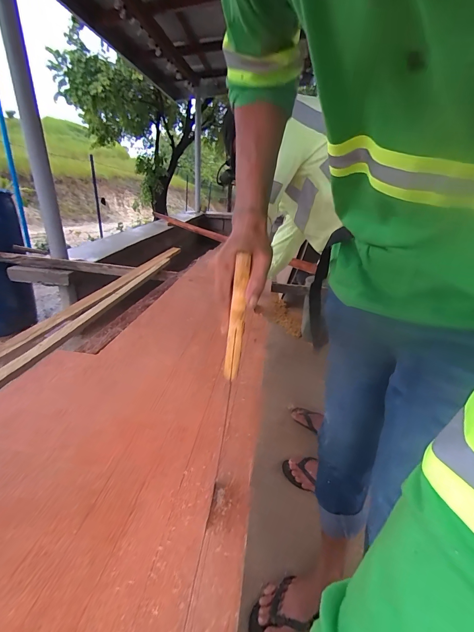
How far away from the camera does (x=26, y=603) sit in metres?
0.296

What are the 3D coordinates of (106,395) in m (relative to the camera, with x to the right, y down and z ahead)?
(-0.260, 0.159, 0.587)

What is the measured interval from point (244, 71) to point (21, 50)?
181.6 cm

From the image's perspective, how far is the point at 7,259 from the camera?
161.7 centimetres

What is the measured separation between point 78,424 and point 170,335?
35.2 centimetres

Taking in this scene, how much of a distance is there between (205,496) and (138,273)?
122.9 centimetres

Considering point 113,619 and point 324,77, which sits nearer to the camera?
point 324,77

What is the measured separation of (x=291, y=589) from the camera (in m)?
0.707

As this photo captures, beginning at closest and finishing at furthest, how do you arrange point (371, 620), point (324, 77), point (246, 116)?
point (371, 620), point (324, 77), point (246, 116)

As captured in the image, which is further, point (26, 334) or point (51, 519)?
point (26, 334)

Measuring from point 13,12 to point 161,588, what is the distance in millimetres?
2288

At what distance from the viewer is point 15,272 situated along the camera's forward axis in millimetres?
1486

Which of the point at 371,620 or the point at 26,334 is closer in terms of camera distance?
the point at 371,620

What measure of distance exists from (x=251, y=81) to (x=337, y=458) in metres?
0.639

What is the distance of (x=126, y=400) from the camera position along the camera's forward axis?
0.582 meters

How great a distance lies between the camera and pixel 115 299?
119.0cm

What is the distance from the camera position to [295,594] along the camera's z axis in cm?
69.2

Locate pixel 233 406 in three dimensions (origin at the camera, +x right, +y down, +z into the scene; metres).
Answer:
(-0.007, 0.176, 0.577)

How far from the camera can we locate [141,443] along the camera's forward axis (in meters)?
0.486

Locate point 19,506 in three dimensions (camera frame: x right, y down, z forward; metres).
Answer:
(-0.281, 0.246, 0.382)

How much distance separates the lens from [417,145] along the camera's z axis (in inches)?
10.41

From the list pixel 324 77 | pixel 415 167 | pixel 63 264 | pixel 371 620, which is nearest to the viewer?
pixel 371 620

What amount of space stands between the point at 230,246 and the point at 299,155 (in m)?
0.478
